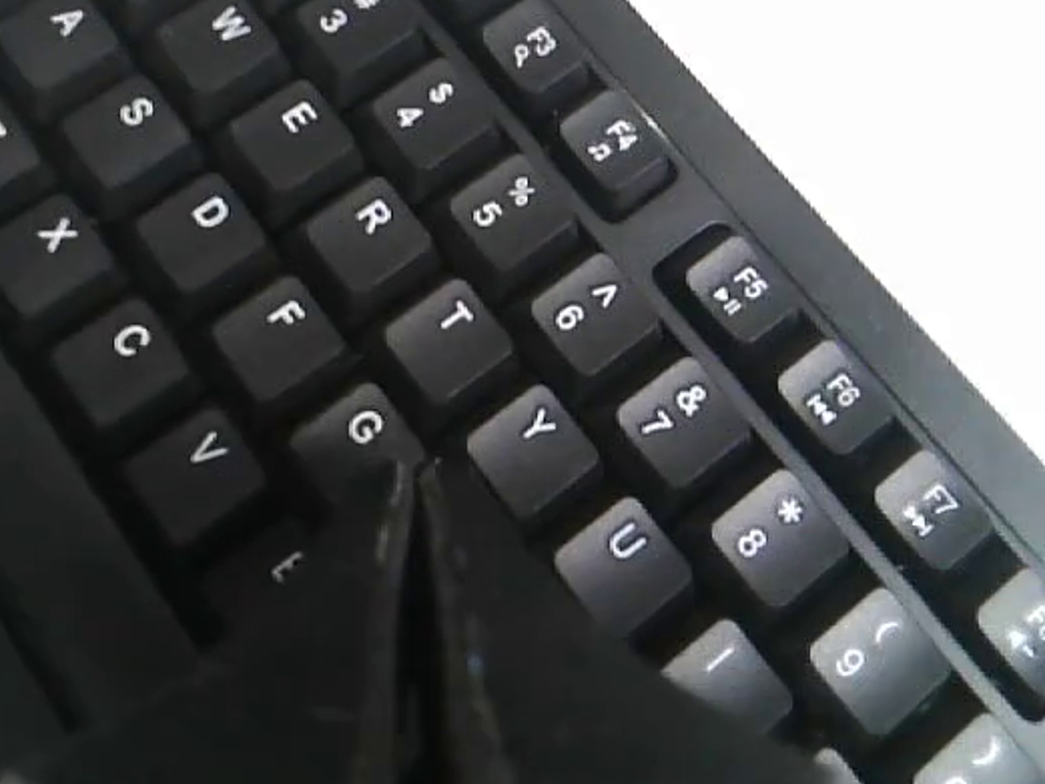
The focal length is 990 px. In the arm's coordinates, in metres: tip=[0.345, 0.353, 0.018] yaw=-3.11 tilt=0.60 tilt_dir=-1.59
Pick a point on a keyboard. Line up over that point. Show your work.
Keyboard: at (195, 189)
Going straight down, the gripper lands at: (409, 585)
Error right in the image ≈ -0.031 m
Error up in the image ≈ 0.054 m
Image right, in the arm's axes = (cos(yaw), sin(yaw)) = (cos(-3.11), sin(-3.11)) = (-1.000, -0.032)
Image up, in the arm's axes = (-sin(yaw), cos(yaw)) = (0.032, -1.000)
Move = error right × image right + error up × image up = -0.031 × (-1.000, -0.032) + 0.054 × (0.032, -1.000) = (0.033, -0.053) m
New position = tip + move = (0.345, 0.353) + (0.033, -0.053) = (0.378, 0.300) m
Distance to move = √(0.033² + (-0.053)²) = 0.062 m
Already lined up (within 0.02 m)? 0.062 ≥ 0.02, so no
